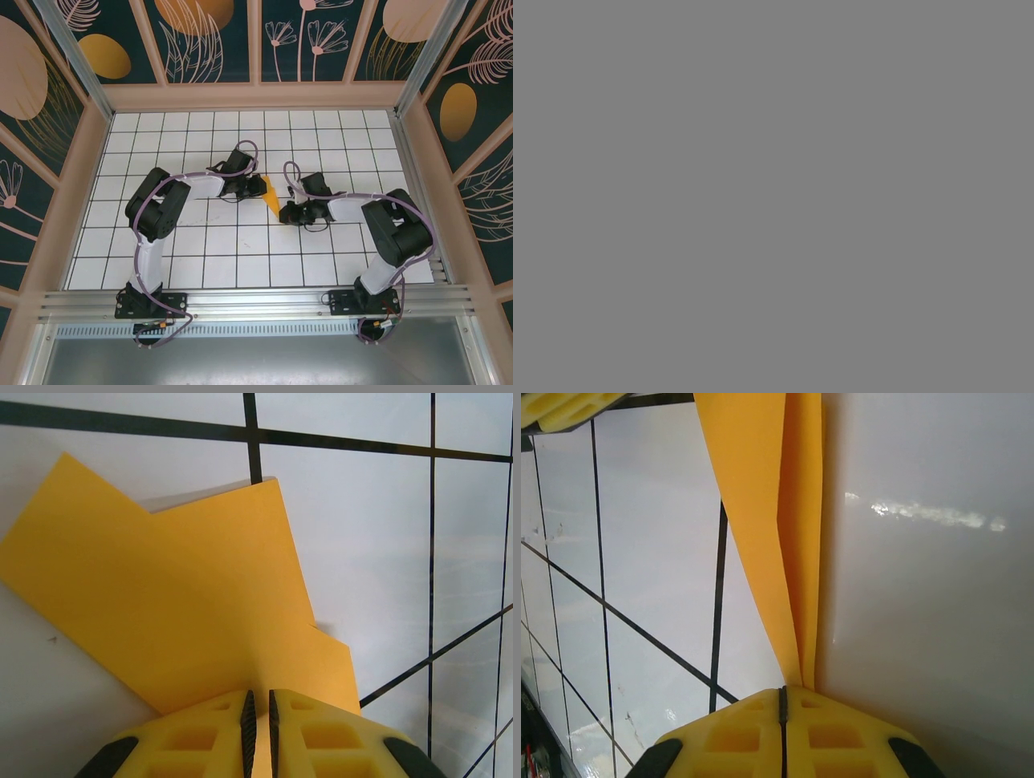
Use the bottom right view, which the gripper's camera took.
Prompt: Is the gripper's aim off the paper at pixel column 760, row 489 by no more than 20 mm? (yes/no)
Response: No.

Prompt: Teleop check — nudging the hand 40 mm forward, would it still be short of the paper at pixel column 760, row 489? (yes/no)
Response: No.

